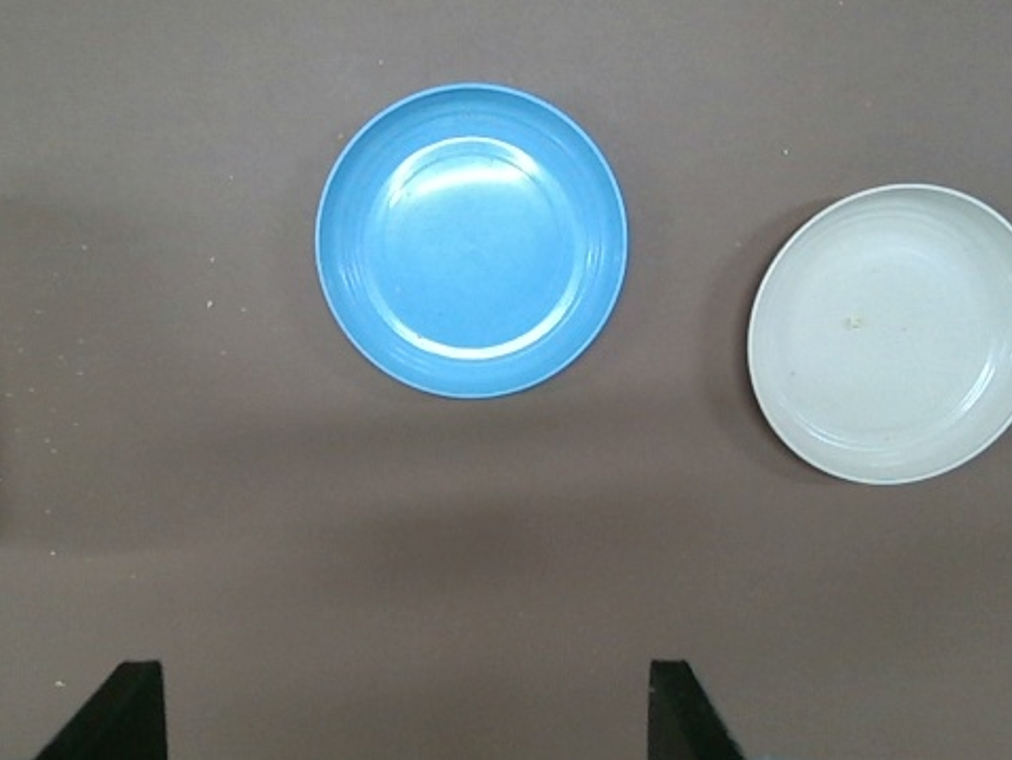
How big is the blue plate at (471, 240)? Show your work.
True size: about 19.9 cm
Edges: (471, 85), (471, 396)
Size in pixels = 396 - 85 = 311 px
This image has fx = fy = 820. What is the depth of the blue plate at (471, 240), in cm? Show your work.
Distance from the camera = focal length * true size / size in pixels = 820 * 19.9 / 311 = 52.5 cm
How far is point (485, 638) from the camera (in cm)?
59.4
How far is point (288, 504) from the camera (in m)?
0.577
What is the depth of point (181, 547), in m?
0.582
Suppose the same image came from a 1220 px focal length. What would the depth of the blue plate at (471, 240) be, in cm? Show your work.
Distance from the camera = focal length * true size / size in pixels = 1220 * 19.9 / 311 = 78.1 cm
